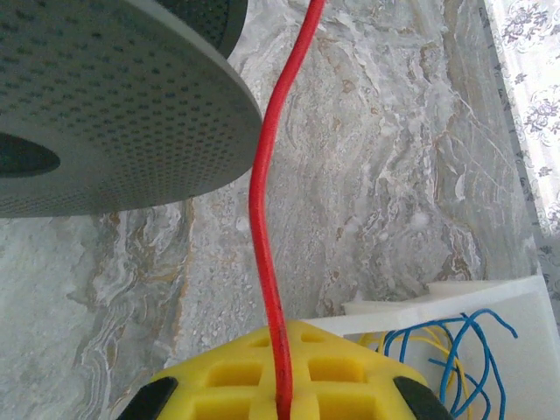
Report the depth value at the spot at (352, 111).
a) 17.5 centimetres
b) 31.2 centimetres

b

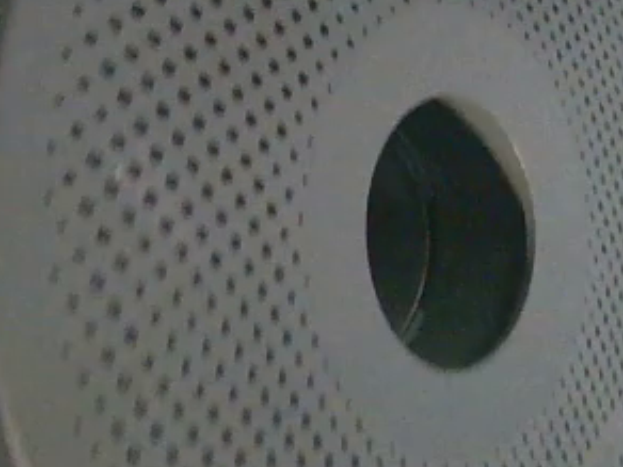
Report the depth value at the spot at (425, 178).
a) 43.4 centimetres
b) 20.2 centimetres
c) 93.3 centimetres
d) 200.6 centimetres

b

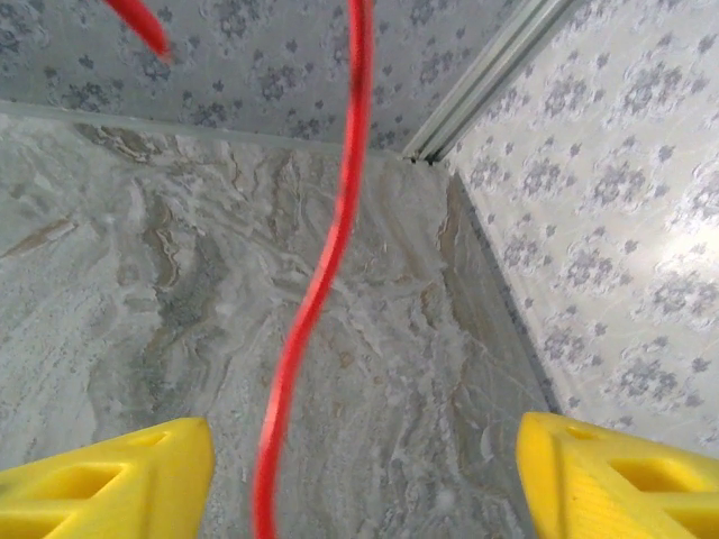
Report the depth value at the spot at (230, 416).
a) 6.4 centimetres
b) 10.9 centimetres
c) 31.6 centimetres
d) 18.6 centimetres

c

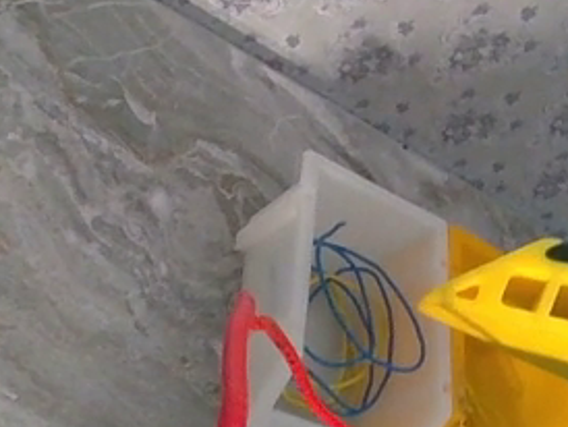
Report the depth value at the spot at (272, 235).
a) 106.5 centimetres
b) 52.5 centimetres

b

